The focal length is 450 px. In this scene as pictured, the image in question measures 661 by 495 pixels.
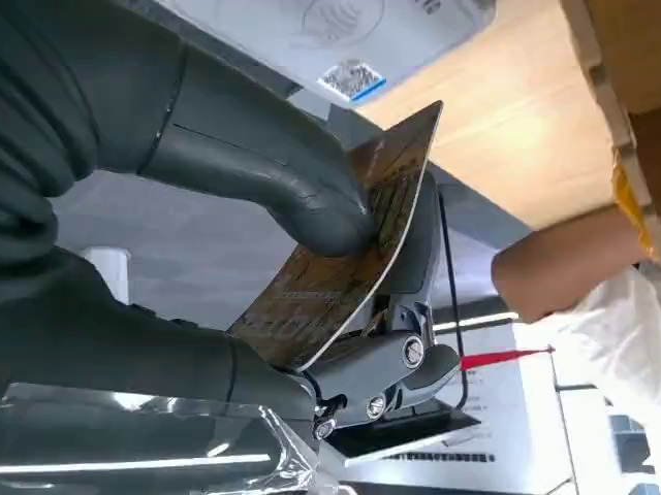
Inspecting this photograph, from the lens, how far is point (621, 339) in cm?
50.0

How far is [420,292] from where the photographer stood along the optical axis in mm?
131

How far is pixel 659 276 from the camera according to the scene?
0.525 metres

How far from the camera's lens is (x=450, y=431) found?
1021 mm

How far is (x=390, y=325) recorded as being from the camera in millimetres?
127
